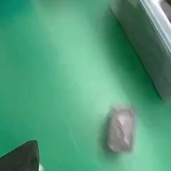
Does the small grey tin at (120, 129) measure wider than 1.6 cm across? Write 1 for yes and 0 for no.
1
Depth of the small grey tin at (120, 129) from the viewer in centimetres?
27.9 cm
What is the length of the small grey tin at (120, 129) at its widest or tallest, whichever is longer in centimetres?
5.8 cm
